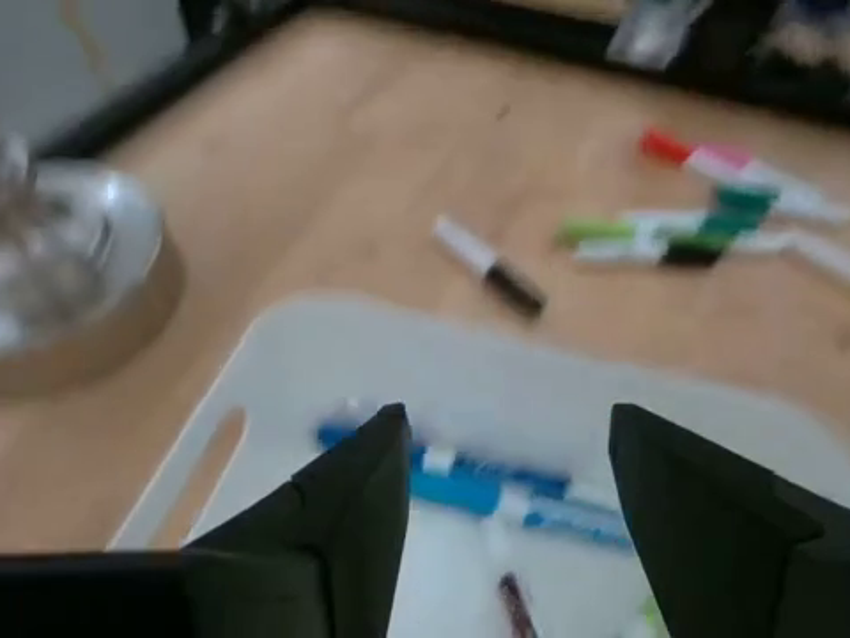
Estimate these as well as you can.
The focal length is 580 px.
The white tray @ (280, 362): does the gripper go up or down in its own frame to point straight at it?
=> down
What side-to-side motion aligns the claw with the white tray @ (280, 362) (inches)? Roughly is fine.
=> 3 in to the left
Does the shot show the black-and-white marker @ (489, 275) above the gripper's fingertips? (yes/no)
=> yes
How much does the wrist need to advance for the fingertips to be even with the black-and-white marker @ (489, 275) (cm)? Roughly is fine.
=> around 21 cm
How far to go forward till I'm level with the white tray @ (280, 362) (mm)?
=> around 91 mm
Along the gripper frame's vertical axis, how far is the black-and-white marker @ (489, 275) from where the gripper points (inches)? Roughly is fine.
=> 1 in down
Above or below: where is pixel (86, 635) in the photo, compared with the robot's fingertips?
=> below
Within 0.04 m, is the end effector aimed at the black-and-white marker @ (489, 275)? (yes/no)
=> yes
